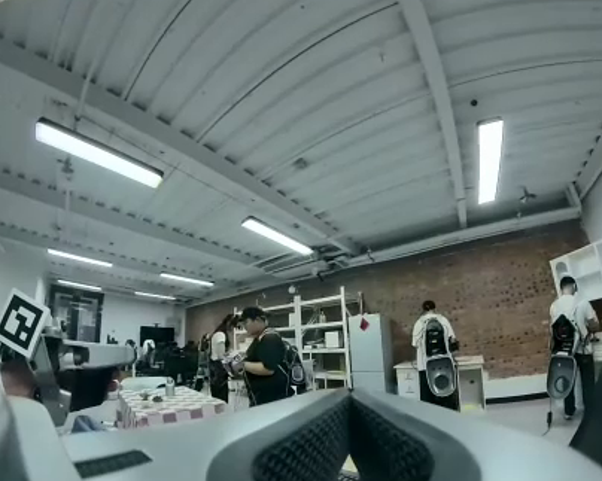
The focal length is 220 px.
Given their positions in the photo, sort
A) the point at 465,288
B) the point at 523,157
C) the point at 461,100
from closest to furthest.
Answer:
the point at 461,100
the point at 523,157
the point at 465,288

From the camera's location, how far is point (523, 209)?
8.349ft

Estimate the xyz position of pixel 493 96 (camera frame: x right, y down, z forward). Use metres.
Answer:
(1.469, -1.286, 1.306)

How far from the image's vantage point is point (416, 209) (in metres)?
2.955

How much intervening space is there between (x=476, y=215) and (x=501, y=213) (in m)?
0.479

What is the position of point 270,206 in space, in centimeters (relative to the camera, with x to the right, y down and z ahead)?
(-36.0, -40.2, 272.2)

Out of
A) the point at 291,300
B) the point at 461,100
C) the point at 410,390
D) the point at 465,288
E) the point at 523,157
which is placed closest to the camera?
the point at 461,100

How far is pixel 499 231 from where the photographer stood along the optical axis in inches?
101.44

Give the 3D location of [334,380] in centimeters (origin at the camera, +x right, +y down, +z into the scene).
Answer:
(46.5, 225.6, 317.8)

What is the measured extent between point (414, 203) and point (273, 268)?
300.6cm

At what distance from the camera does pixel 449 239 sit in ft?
9.615

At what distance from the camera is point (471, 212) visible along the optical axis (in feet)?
9.293

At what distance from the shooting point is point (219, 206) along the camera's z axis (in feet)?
10.113

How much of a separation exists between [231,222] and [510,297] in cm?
431.4

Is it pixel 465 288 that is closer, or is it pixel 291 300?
pixel 465 288

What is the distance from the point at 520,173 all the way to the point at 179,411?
4043 mm

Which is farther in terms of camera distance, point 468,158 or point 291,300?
point 291,300

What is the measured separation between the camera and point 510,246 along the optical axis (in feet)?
8.265

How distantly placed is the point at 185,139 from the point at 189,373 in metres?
4.031

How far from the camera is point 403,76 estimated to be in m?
1.410

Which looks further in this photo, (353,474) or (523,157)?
(523,157)

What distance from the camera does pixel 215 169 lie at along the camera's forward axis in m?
2.186

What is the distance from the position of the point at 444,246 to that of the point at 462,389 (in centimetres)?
229.1
